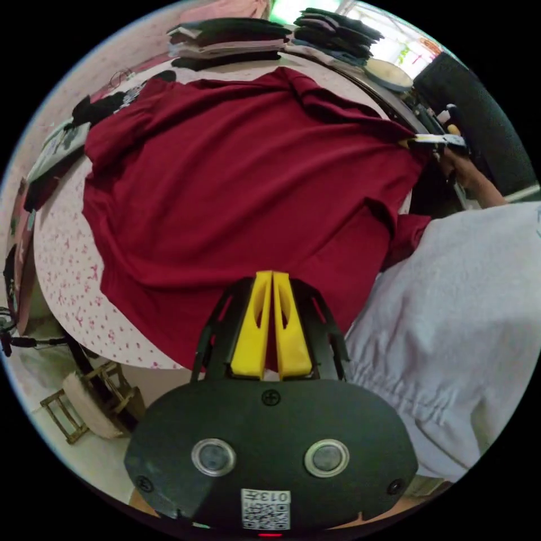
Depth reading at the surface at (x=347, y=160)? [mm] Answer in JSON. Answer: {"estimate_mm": 156}
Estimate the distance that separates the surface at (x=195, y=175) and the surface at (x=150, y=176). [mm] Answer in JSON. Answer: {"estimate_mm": 81}
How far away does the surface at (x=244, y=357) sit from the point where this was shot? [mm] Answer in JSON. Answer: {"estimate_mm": 65}
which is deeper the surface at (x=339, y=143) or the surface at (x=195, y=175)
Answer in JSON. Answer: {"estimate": "surface at (x=195, y=175)"}
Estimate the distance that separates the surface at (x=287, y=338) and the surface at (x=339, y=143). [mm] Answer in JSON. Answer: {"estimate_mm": 218}
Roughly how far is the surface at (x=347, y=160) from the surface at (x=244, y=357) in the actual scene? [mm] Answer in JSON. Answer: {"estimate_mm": 228}
